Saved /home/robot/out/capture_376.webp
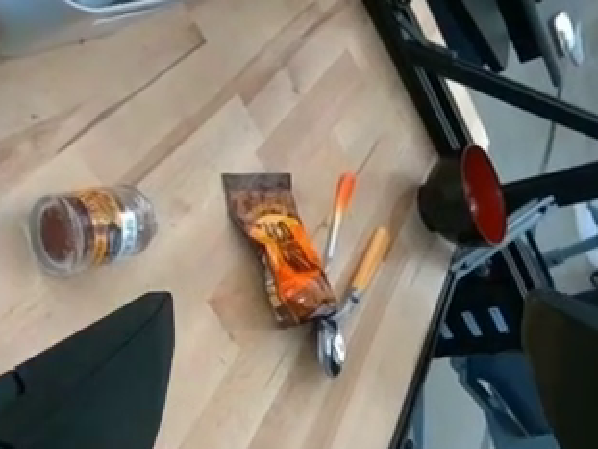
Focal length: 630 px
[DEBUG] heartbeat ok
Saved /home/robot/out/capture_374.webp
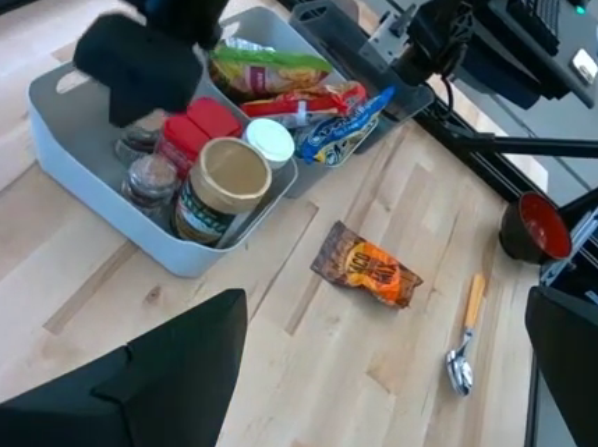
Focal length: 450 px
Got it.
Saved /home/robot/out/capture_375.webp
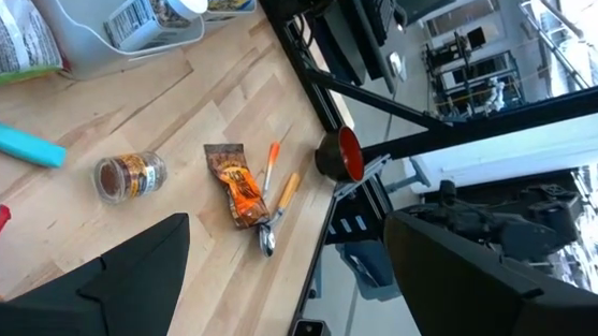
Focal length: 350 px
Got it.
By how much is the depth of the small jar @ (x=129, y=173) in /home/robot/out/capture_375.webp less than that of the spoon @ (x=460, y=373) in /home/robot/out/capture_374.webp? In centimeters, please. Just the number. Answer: 21.4
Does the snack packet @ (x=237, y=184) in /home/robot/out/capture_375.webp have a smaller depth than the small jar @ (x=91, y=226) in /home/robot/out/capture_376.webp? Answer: no
